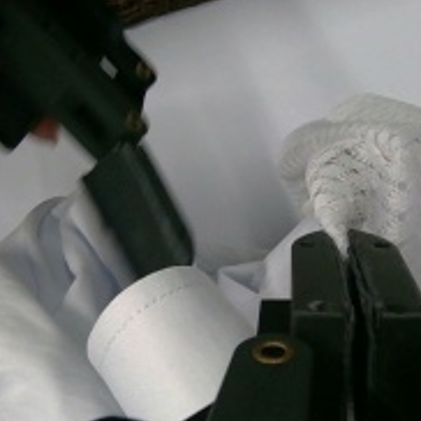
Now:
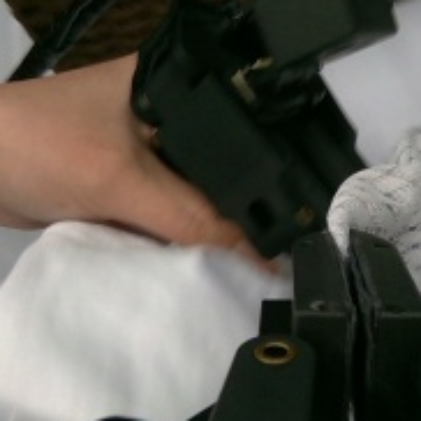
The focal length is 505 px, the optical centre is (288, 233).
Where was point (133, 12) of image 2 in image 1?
out of view
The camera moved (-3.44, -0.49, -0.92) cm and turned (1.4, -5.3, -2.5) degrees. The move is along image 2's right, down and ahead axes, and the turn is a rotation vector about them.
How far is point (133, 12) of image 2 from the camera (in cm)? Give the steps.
In image 1: out of view, so can't triangulate
Depth ≈ 31.0 cm
